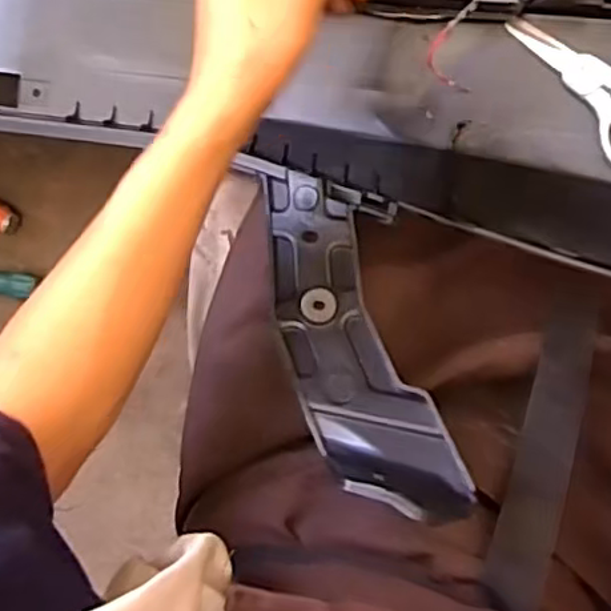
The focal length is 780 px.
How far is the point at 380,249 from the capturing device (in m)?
0.550

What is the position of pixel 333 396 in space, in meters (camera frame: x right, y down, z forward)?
(0.016, 0.050, 0.440)

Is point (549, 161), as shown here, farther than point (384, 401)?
Yes

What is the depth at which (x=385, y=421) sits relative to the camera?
1.412ft

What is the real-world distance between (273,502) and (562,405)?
191 millimetres

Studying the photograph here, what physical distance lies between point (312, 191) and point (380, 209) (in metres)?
0.047

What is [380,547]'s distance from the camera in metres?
0.448

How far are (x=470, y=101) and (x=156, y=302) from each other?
0.935 ft

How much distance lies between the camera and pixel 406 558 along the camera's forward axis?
1.449 feet

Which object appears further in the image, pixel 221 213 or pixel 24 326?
pixel 221 213

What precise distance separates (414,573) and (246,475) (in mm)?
125

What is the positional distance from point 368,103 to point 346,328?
0.207m

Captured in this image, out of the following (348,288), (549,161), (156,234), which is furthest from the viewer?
(549,161)

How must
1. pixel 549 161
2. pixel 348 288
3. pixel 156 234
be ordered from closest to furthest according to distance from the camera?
pixel 156 234 → pixel 348 288 → pixel 549 161

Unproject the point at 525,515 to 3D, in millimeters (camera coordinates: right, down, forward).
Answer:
(125, 119, 453)

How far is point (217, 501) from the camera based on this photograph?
519mm

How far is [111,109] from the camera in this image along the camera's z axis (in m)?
0.615

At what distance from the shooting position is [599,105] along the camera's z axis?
515 mm

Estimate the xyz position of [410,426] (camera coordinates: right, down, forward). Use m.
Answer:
(0.057, 0.065, 0.426)

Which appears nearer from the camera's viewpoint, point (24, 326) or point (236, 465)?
point (24, 326)

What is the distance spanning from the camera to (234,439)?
51.6cm

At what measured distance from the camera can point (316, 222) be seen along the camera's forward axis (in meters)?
0.498

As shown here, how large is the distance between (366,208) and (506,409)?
179 mm
